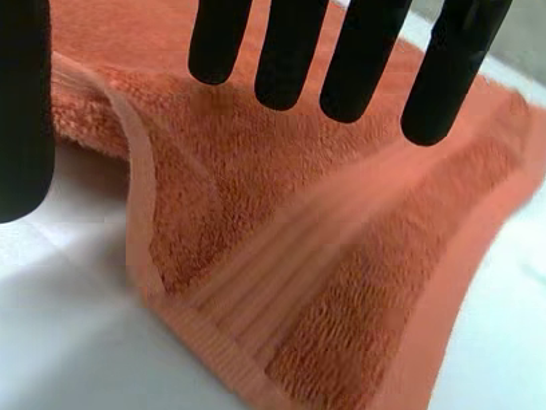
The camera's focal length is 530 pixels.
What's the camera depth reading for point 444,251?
0.219 metres
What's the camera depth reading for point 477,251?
0.233 metres
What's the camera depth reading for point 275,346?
0.148 metres
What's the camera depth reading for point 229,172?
0.184 metres
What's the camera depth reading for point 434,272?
0.206 metres
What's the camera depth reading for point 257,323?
0.151 metres
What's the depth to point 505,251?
0.253 metres
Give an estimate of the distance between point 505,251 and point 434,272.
0.066 metres
